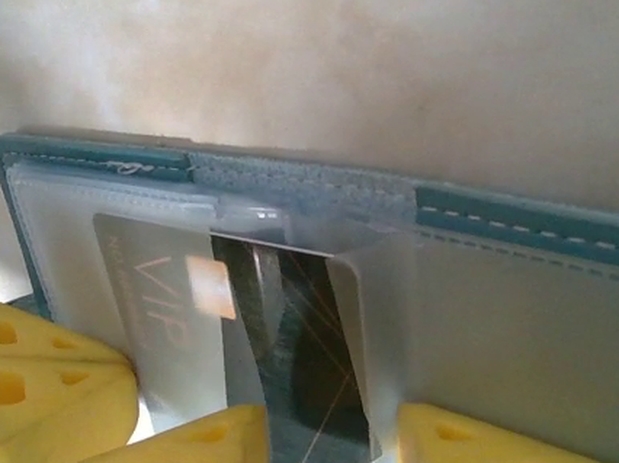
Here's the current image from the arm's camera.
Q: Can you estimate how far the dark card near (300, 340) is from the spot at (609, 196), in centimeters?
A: 4.9 cm
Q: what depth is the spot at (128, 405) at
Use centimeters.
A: 12.1 cm
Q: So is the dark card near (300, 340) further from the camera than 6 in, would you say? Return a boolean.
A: False
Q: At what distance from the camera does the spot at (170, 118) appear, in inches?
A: 3.9 in
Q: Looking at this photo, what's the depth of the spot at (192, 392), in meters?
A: 0.113 m
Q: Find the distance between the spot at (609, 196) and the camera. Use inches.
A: 2.6 in
